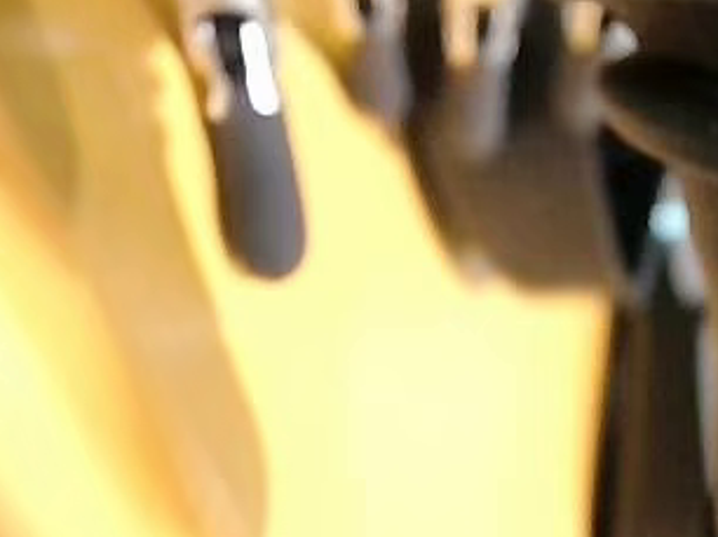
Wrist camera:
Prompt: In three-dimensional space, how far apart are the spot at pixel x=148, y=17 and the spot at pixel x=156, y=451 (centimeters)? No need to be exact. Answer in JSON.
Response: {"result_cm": 8}

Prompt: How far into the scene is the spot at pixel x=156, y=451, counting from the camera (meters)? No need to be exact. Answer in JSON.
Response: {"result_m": 0.13}

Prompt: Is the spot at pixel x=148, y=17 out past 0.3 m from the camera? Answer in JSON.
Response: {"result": false}

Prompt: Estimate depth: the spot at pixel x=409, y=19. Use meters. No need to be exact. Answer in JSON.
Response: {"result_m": 0.14}

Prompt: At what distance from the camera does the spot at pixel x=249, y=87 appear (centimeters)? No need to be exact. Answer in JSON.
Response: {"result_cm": 11}

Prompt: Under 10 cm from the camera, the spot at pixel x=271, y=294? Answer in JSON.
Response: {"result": false}

